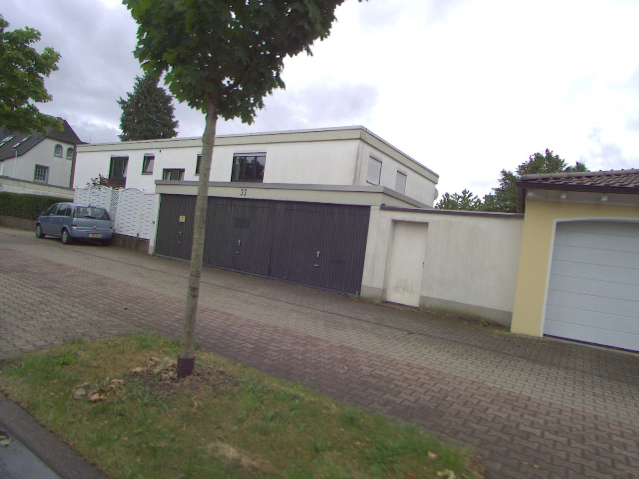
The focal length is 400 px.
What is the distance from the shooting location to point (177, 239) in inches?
587

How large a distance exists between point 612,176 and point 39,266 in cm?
1299

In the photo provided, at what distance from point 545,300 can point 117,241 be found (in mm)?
16226

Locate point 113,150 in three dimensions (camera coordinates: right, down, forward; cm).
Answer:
(-1513, -630, 3011)

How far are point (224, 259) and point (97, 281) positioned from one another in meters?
4.92

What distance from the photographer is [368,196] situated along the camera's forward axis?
1023 centimetres

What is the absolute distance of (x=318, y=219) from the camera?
1125 cm

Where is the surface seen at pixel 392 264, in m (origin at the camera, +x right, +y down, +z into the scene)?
(1.85, 0.62, 9.99)

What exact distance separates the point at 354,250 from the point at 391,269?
3.67 feet

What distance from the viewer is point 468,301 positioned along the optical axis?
28.3 ft

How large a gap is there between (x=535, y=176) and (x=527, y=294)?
6.94 feet

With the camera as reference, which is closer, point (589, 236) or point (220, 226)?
point (589, 236)

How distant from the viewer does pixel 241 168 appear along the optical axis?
24158 mm

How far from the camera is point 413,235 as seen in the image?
32.0 feet

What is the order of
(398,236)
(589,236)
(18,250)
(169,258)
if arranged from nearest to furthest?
(589,236)
(398,236)
(18,250)
(169,258)

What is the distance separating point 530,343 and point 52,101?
52.8 ft

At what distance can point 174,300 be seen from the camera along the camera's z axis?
7.48 meters

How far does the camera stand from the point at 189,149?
24.9 m

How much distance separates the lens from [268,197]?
12.3 metres

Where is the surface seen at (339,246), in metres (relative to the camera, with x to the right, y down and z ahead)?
(0.56, 0.18, 10.75)

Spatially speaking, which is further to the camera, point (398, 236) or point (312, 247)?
point (312, 247)

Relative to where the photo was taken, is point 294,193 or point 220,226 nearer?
point 294,193

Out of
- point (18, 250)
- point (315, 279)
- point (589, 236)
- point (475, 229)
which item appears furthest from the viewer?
point (18, 250)
